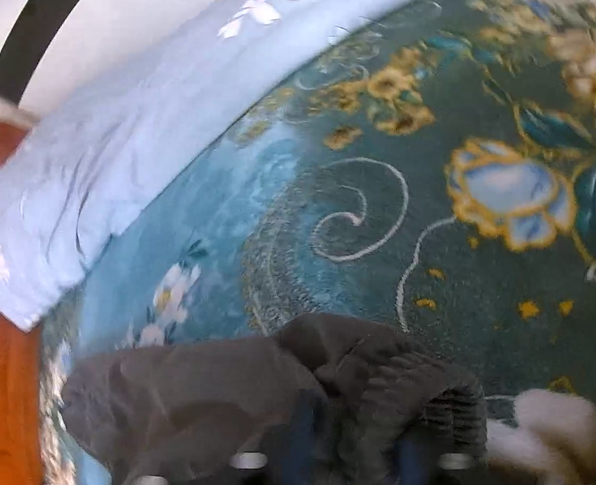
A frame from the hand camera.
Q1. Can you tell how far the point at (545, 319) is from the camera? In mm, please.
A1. Somewhere near 139 mm.

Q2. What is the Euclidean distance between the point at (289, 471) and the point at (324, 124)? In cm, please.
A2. It's about 29.1 cm.

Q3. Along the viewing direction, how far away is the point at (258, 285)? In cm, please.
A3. 26.9 cm or so.

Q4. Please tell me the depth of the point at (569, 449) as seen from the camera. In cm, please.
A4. Roughly 10.0 cm.

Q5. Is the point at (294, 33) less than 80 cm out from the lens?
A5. Yes.

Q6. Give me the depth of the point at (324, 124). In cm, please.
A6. Somewhere near 30.3 cm.

